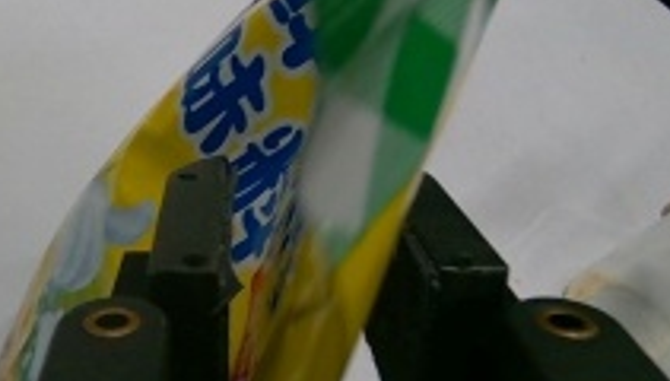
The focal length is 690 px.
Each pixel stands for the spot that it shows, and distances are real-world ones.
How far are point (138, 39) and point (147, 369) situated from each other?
0.253 metres

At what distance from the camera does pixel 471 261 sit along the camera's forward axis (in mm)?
81

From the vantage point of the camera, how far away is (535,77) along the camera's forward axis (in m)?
0.422

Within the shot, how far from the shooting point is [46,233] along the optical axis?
0.220 metres

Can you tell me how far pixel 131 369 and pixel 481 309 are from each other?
1.55 inches

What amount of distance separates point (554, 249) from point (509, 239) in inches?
0.99

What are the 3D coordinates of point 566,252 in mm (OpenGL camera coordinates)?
(106, -29, -342)

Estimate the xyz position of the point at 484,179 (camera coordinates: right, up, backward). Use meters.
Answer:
(0.069, 0.005, -0.346)

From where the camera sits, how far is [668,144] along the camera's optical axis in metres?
0.443

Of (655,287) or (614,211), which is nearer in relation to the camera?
(655,287)

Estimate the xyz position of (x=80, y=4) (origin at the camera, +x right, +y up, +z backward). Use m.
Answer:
(-0.111, 0.081, -0.289)

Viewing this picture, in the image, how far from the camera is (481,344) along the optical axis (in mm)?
82

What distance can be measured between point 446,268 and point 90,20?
0.252 meters

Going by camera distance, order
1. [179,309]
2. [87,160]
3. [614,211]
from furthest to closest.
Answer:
1. [614,211]
2. [87,160]
3. [179,309]

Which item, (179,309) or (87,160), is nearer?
(179,309)

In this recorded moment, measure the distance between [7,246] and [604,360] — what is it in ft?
0.628

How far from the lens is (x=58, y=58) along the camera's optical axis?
0.266 metres

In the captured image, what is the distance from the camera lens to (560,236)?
0.346 m

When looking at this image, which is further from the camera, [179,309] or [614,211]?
[614,211]

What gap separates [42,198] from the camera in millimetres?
226

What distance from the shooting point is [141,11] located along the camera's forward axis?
1.001 feet

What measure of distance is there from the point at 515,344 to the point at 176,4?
0.280 m

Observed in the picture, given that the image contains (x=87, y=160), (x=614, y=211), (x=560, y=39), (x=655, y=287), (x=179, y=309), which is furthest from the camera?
(x=560, y=39)
